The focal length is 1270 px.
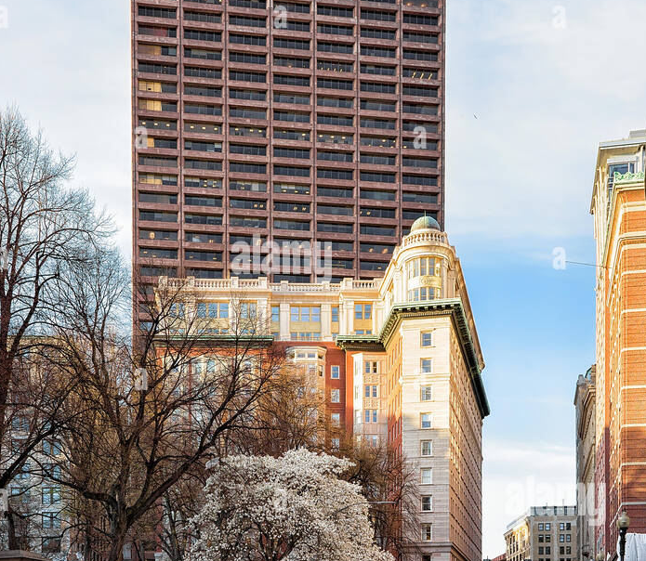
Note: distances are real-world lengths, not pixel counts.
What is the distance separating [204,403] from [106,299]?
5.95 m

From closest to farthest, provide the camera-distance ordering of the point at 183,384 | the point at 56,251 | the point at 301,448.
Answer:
1. the point at 56,251
2. the point at 183,384
3. the point at 301,448

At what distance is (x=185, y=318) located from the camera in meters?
47.1

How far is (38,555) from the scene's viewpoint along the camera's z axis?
112 ft

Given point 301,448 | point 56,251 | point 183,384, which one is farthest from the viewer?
point 301,448

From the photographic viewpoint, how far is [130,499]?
5093cm

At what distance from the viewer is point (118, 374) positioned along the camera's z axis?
46.2 metres

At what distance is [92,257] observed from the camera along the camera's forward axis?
140 feet

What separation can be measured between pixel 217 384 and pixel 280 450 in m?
25.6

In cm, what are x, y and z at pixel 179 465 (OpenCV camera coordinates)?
(-582, 753, 5109)

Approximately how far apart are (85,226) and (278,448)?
31.8 meters

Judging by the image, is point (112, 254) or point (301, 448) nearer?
point (112, 254)

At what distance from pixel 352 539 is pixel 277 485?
375 inches

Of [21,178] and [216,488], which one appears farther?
[216,488]

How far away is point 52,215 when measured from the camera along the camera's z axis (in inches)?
1651

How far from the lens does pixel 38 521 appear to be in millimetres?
71151

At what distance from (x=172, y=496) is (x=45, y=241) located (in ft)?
59.7

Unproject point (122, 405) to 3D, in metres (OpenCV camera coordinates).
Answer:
(-7.98, 4.97, 49.97)

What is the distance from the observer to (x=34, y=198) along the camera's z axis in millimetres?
42042

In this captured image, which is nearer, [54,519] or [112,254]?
[112,254]

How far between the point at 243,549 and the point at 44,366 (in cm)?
2226

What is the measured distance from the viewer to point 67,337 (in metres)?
41.1

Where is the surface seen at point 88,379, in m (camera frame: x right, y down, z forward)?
(-7.63, 3.22, 40.91)
